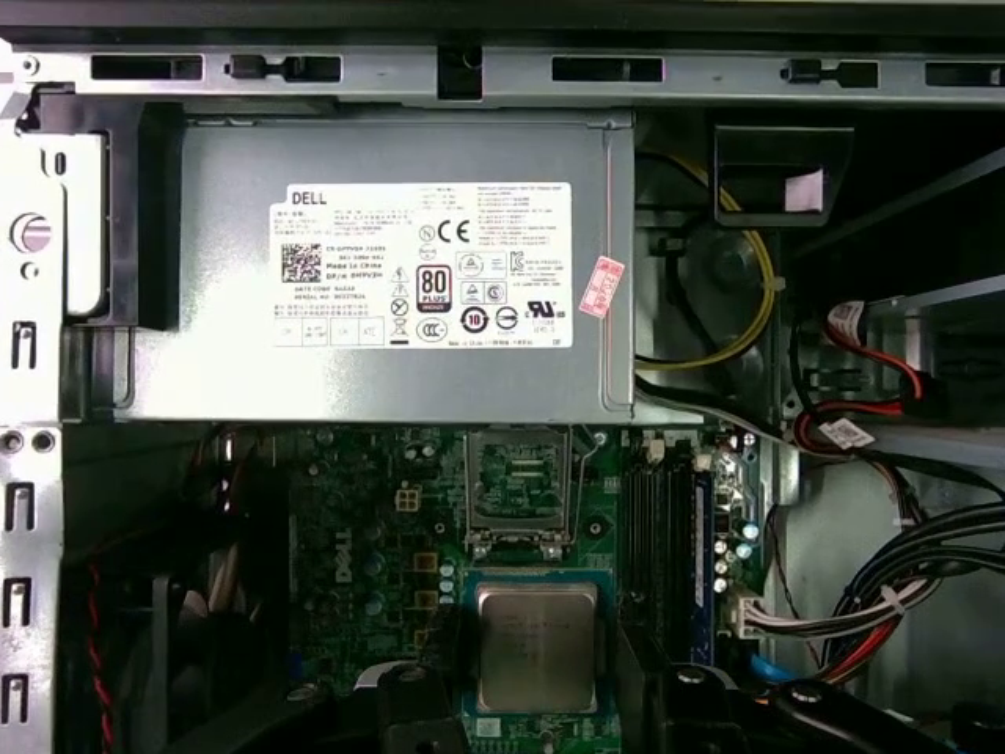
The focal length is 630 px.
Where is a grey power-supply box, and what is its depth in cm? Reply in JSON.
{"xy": [388, 266], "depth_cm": 15.9}
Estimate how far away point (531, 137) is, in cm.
15.9
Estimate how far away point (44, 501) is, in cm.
14.5
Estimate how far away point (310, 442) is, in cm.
30.0
